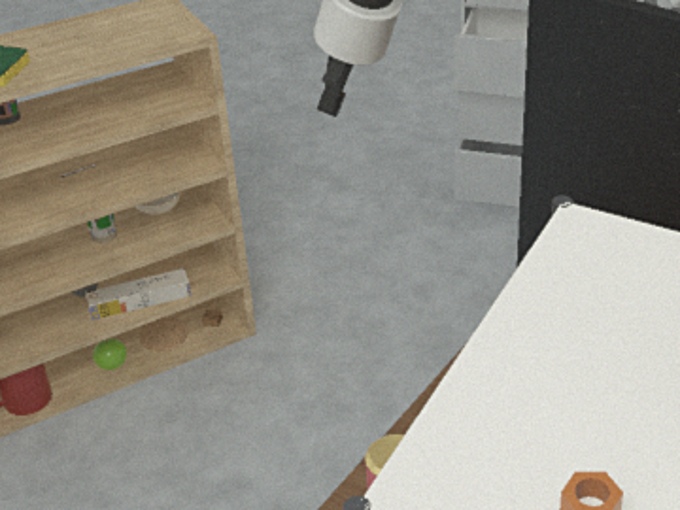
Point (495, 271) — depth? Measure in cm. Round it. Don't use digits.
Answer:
two hundred sixty-three centimetres
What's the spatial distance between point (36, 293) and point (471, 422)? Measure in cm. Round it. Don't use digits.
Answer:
one hundred eighty-five centimetres
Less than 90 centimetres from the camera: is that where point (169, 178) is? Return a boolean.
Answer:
false
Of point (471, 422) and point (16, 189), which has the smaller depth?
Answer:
point (471, 422)
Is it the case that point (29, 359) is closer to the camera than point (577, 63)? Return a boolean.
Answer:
false
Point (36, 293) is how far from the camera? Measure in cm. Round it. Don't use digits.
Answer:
two hundred twenty centimetres
